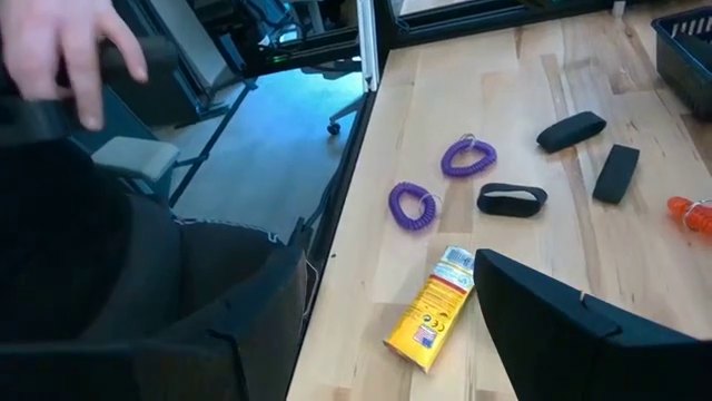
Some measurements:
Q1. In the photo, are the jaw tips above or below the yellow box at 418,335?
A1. Above

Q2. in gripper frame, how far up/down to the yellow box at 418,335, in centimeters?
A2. 12.5 cm down

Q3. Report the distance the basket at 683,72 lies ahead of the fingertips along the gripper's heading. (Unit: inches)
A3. 9.5 in

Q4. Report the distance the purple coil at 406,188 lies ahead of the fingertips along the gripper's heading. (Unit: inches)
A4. 9.9 in

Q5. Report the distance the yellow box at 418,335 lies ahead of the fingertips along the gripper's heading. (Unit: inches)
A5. 4.4 in

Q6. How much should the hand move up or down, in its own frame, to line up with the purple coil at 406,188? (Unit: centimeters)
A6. 6.2 cm down

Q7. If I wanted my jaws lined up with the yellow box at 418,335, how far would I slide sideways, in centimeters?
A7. 2.9 cm to the right

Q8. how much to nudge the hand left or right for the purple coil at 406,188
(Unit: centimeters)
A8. 3.2 cm to the right

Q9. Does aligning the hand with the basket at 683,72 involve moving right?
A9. Yes

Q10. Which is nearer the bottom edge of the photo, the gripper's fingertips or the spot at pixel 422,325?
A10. The spot at pixel 422,325

